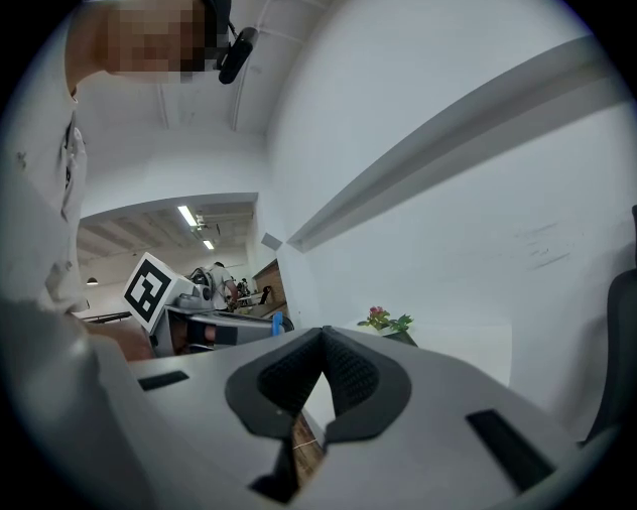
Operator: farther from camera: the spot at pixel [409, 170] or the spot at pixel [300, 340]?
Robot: The spot at pixel [409, 170].
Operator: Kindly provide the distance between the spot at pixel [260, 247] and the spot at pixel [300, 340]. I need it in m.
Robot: 3.20 metres.
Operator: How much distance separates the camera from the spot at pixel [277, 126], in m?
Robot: 1.32 metres.
